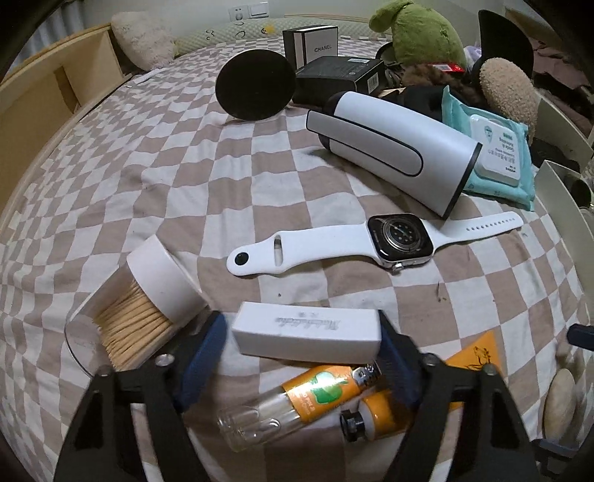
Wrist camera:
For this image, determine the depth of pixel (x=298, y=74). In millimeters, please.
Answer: 223
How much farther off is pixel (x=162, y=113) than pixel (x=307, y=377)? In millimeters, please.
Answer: 173
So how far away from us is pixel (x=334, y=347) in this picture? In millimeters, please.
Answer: 90
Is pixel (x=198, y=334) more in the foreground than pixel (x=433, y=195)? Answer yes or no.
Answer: yes
